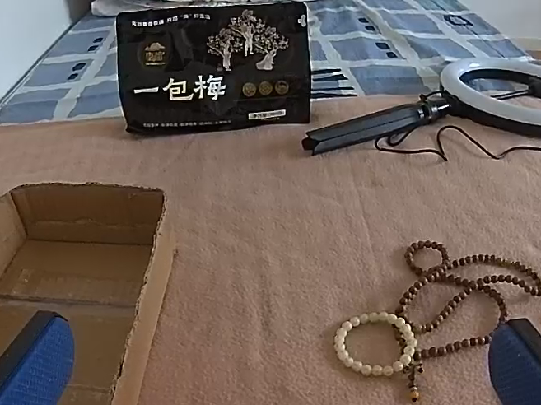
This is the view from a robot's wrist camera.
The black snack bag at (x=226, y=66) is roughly 14.9cm across.
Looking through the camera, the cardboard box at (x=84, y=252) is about 43.9cm away.
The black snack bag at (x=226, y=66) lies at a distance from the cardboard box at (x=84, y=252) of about 28.6cm.
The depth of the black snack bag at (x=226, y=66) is 60.5cm.
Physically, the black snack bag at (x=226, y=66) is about 23.4cm in length.
